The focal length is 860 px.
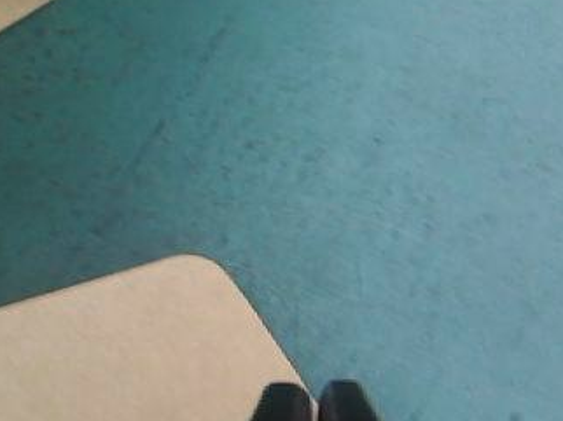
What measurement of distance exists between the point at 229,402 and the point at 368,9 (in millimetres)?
172

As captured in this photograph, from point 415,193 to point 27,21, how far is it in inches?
6.92

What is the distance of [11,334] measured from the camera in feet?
1.064

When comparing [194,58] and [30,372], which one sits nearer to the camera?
[30,372]

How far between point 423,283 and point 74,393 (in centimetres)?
13.9

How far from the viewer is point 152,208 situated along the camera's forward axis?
13.53 inches

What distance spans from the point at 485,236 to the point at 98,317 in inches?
6.05

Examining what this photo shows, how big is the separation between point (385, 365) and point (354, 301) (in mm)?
27

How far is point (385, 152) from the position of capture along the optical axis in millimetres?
350

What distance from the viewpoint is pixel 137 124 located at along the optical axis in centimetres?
35.3

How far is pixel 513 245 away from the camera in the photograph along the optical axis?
1.118 feet

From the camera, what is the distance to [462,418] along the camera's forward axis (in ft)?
1.065

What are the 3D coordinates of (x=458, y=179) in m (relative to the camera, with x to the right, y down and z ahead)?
(0.072, -0.013, 0.348)

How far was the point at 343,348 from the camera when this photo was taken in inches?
13.04

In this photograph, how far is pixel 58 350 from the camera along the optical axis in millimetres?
325

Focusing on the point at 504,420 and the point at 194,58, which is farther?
the point at 194,58

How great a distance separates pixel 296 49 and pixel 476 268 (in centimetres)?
11.7

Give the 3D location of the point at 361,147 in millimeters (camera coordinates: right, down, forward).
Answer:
(32, -26, 351)

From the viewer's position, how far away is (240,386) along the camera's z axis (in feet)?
1.064

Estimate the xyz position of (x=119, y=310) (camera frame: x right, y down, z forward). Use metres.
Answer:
(-0.062, 0.038, 0.330)
